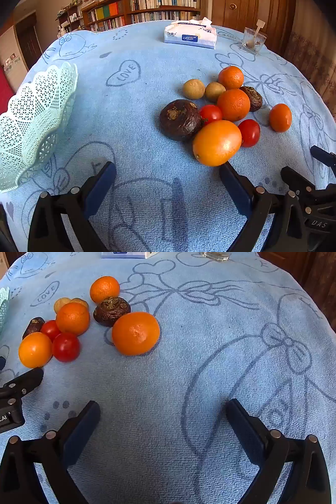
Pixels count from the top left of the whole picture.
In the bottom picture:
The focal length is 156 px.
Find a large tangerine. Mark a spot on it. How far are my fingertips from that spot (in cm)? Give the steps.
Where the fingertips would meet: at (163, 399), depth ≈ 12.9 cm
Large tangerine: at (135, 333), depth ≈ 12.1 cm
Ahead = object depth - fingertip depth = 12.1 - 12.9 = -0.8 cm
Right of the fingertips ≈ -2.2 cm
Down from the fingertips ≈ -5.5 cm
Distance = √(ahead² + right² + down²) = √((-0.8)² + (-2.2)² + (-5.5)²) = 6.0 cm
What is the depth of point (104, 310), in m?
0.151
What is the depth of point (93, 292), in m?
0.166
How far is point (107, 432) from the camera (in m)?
0.099
